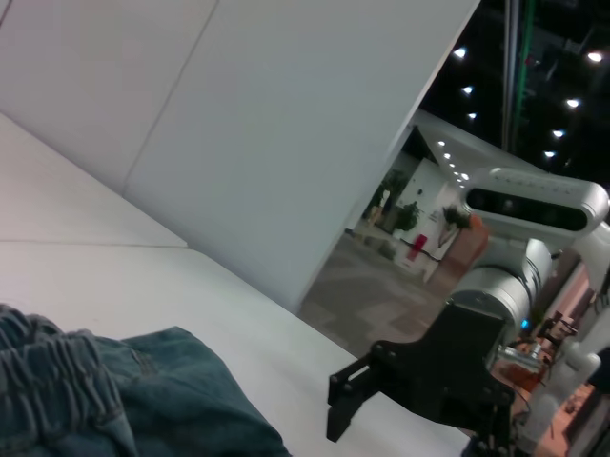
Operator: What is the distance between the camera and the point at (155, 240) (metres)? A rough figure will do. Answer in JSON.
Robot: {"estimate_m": 0.87}
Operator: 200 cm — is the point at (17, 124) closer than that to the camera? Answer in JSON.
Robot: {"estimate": true}
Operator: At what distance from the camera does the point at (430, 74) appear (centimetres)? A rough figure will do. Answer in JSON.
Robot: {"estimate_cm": 85}
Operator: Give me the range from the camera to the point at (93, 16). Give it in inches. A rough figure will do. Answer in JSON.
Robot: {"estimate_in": 41}
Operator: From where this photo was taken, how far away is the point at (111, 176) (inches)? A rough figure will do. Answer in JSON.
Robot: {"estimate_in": 41}
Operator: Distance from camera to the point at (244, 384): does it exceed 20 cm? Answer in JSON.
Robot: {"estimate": true}
